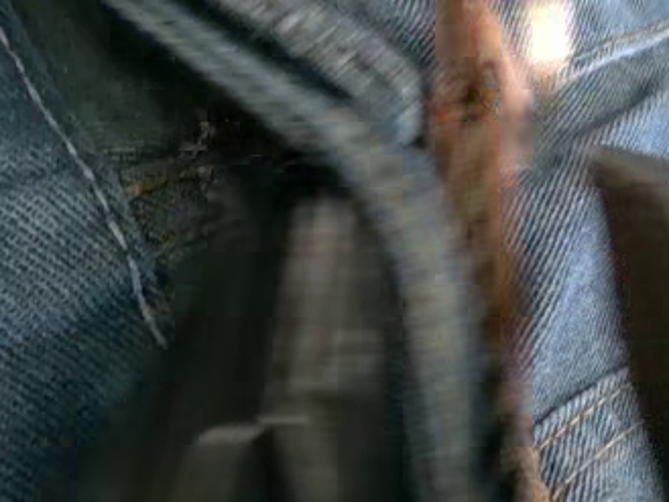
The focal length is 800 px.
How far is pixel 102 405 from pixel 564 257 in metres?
0.068

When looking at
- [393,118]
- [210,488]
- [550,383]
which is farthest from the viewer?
[550,383]

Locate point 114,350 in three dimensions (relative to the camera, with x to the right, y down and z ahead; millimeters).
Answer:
(-24, 11, 90)

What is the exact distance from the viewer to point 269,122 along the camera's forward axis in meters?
0.080

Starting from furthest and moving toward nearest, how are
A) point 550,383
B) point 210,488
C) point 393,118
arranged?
point 550,383 > point 393,118 > point 210,488

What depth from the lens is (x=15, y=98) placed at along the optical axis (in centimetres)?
9.5

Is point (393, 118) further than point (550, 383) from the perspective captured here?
No

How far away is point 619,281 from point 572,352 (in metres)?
0.035

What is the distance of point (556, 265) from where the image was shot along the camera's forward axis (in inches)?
4.57

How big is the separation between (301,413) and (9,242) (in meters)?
0.044

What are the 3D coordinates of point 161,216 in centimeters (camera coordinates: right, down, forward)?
(-2.1, -0.4, 9.8)

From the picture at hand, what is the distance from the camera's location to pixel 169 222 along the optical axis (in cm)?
9.9

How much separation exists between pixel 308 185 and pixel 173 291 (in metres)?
0.026

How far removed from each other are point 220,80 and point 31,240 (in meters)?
0.028

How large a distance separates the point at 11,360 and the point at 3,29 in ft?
0.132

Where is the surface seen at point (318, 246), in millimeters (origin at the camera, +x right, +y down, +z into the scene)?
(-1, 0, 73)

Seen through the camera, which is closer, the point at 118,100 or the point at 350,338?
the point at 350,338

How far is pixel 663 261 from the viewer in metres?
0.074

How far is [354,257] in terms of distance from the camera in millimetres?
74

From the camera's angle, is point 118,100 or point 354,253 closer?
point 354,253

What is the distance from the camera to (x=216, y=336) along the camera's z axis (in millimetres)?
67

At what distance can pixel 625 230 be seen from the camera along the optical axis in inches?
3.23

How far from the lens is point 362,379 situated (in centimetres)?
6.9
